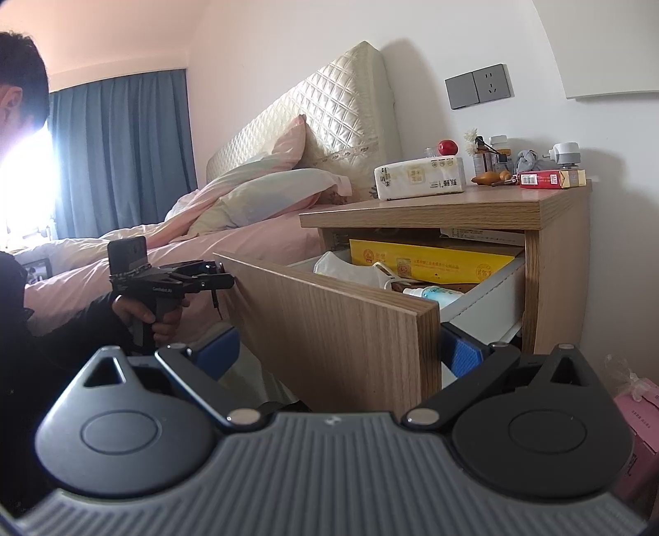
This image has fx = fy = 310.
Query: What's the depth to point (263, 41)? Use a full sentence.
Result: The z-distance from the camera to point (263, 41) is 132.0 centimeters.
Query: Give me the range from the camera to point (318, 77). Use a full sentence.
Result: The depth of point (318, 77) is 90.3 centimeters.
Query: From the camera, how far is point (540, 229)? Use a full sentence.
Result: Seen from the camera, point (540, 229) lies at a depth of 21.7 centimeters.
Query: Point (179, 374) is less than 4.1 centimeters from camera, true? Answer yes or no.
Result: no
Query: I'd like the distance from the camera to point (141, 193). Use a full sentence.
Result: From the viewpoint of this photo, point (141, 193) is 266.2 centimeters away.
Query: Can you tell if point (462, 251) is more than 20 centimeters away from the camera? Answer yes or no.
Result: yes
